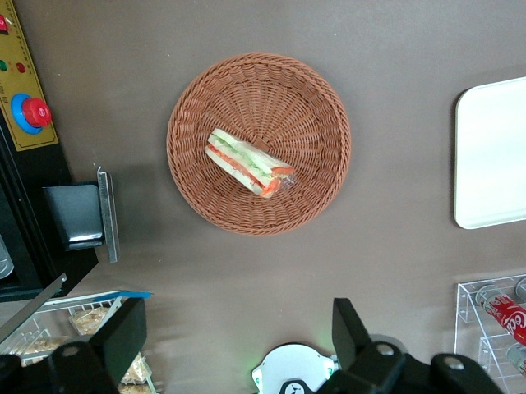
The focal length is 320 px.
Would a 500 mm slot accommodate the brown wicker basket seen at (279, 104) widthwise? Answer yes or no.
yes
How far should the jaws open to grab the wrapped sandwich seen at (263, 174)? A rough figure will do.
56 mm
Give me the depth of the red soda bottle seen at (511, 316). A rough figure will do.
590 mm
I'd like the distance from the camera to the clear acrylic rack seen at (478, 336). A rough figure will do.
716 mm
